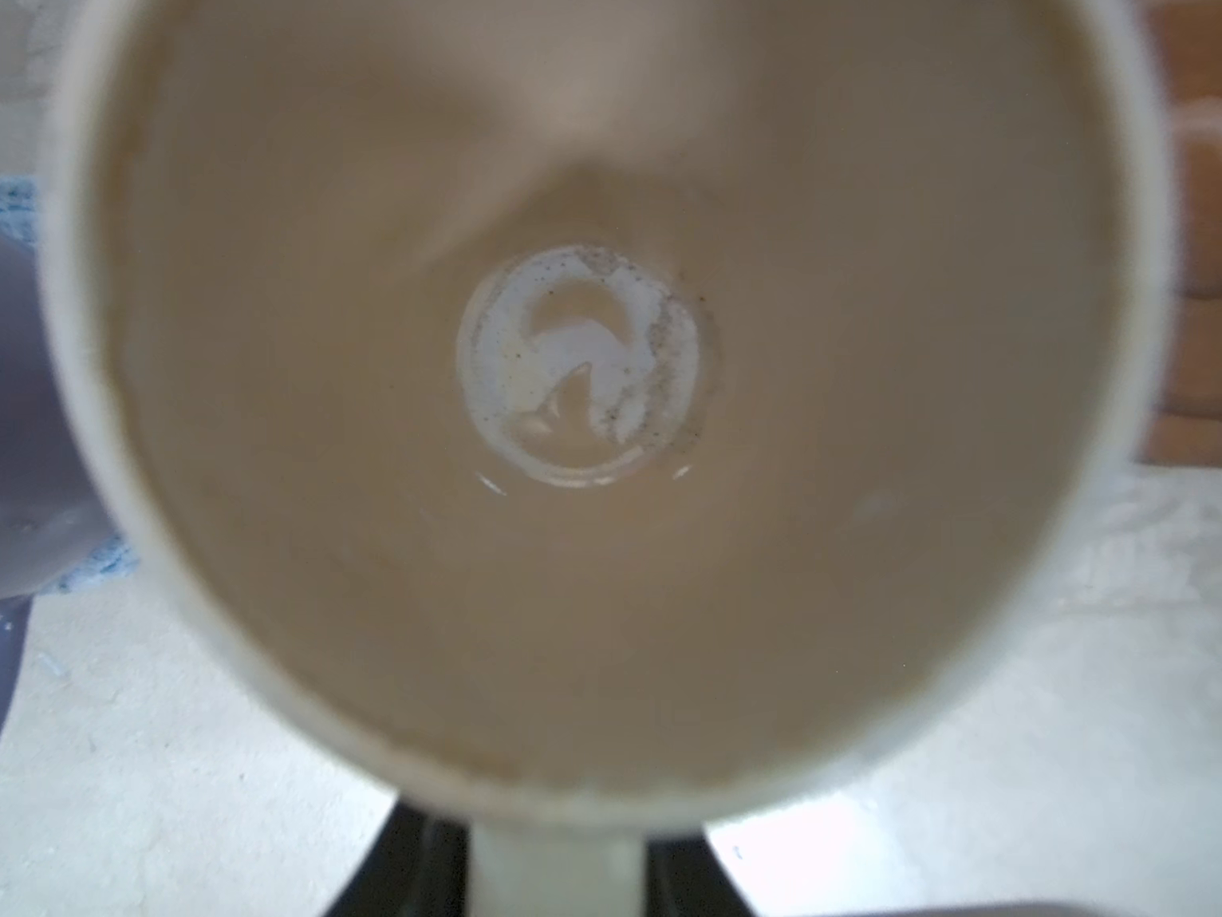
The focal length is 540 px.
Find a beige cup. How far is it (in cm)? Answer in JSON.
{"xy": [607, 310], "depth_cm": 12.3}
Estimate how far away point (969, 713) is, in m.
0.13
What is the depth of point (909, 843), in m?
0.13
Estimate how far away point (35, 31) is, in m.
0.15
